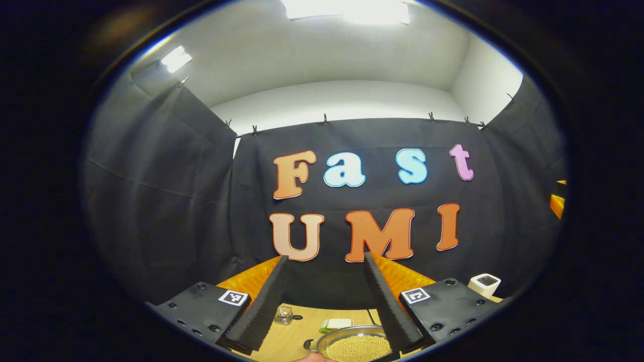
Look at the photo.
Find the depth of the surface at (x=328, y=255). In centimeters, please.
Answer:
It's 76.5 cm away.
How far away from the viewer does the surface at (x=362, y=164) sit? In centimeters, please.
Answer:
Roughly 88.4 cm.
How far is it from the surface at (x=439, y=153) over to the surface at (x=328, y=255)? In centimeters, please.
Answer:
I get 93.7 cm.
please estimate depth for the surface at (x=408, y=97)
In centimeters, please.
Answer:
About 206.0 cm from the camera.
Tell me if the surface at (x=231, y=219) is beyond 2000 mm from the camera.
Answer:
no
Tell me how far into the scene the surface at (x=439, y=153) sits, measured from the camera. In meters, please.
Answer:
Maybe 0.780 m.
